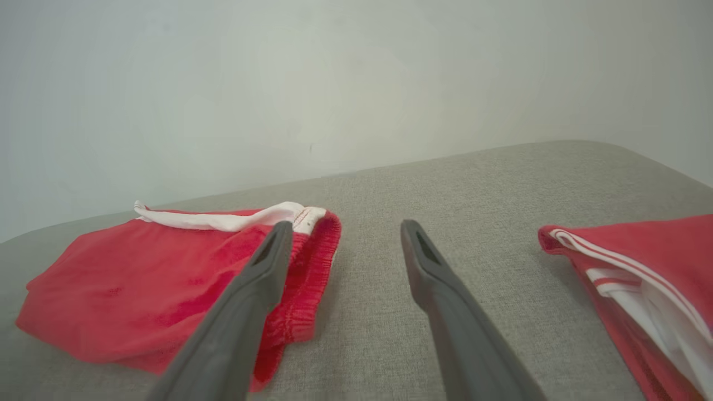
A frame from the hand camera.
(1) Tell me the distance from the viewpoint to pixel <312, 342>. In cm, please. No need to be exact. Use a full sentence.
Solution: Pixel <312, 342> lies at roughly 16 centimeters from the camera.
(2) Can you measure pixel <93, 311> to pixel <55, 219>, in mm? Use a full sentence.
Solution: distance from pixel <93, 311> to pixel <55, 219> is roughly 697 millimeters
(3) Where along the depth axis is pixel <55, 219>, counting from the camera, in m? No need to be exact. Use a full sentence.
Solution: Pixel <55, 219> has a depth from the camera of 0.61 meters.
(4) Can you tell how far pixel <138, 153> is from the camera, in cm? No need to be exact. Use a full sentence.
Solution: Pixel <138, 153> lies at roughly 53 centimeters from the camera.
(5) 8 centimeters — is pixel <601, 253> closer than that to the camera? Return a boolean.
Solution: false
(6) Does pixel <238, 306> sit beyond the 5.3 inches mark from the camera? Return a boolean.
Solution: false
